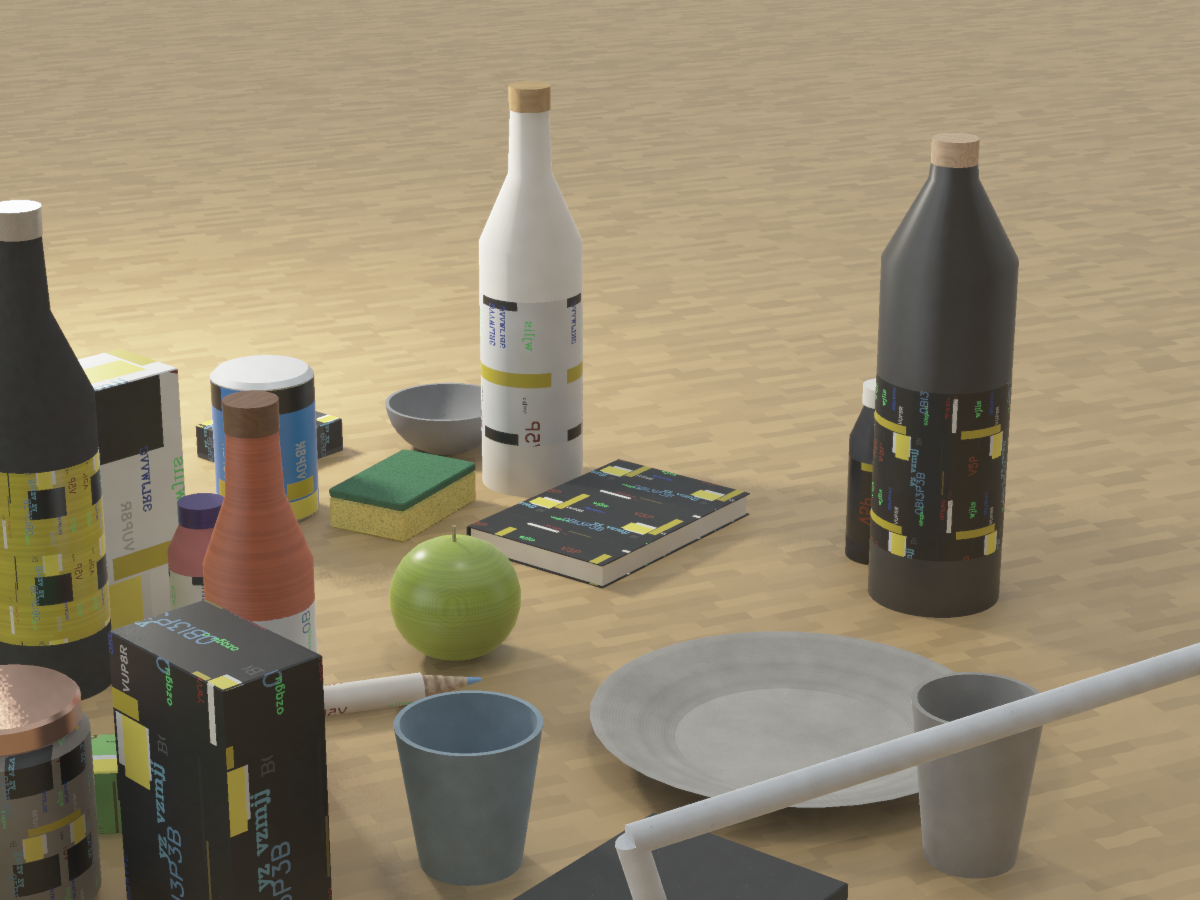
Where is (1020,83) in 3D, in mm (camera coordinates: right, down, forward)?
(567, -494, 3328)

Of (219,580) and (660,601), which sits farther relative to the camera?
(660,601)

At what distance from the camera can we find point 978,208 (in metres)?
1.555

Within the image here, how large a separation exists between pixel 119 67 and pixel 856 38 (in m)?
1.073

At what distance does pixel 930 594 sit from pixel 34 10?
263.3 centimetres

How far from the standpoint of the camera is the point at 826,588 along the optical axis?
166.9 cm

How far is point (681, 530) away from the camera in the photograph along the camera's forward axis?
1.734m

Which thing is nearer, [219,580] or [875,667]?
[219,580]

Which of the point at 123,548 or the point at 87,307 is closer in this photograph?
the point at 123,548

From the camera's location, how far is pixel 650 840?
35.68 inches

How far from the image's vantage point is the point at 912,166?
2860 mm

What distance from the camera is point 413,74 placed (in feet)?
11.098

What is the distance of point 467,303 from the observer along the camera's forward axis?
2321 mm

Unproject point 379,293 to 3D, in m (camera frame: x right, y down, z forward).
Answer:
(-0.210, -0.149, 2.353)

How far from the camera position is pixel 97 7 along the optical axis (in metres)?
3.902

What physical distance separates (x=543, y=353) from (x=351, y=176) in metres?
1.068

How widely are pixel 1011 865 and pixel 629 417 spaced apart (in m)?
0.768
